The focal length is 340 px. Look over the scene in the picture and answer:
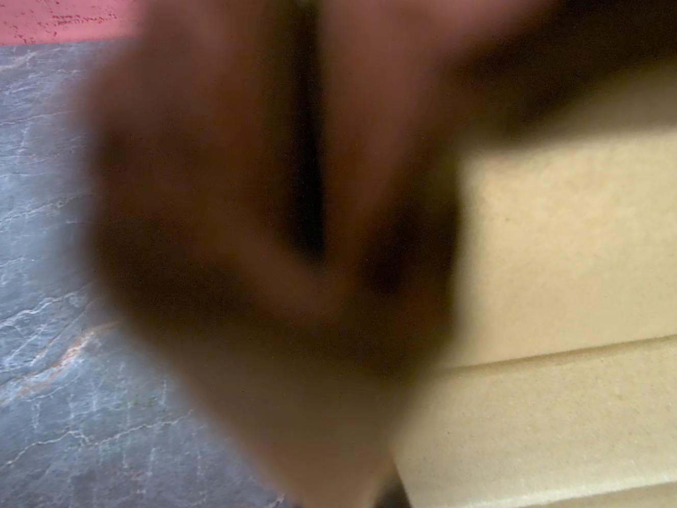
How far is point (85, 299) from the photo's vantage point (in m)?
0.194

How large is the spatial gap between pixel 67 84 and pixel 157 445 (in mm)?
293

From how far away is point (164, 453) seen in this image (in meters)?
0.155

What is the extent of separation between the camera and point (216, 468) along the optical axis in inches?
5.91

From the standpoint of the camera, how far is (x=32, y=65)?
12.22 inches

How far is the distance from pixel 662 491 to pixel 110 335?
0.247 meters

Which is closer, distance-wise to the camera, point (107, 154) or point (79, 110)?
point (107, 154)

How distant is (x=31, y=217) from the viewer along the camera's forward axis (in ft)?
0.738

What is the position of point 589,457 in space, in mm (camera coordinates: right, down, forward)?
(96, 73, 132)

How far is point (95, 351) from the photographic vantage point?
179 millimetres

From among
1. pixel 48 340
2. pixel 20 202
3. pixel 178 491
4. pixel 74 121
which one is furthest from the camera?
pixel 74 121

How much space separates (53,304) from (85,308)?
19 millimetres

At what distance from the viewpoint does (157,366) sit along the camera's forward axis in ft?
0.568

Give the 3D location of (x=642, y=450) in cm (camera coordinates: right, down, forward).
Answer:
(11.7, 7.0, 13.1)

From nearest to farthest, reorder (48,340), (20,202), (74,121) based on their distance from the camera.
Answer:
(48,340)
(20,202)
(74,121)

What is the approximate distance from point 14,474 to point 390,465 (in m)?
0.175

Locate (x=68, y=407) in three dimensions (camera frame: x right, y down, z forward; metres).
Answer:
(-0.124, 0.066, 0.167)

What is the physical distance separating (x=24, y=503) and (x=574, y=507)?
0.712 ft

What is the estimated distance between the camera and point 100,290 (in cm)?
19.5

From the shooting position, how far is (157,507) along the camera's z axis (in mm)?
146

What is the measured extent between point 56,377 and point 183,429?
0.234ft

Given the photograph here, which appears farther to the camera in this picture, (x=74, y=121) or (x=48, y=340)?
(x=74, y=121)

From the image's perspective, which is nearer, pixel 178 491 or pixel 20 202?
pixel 178 491
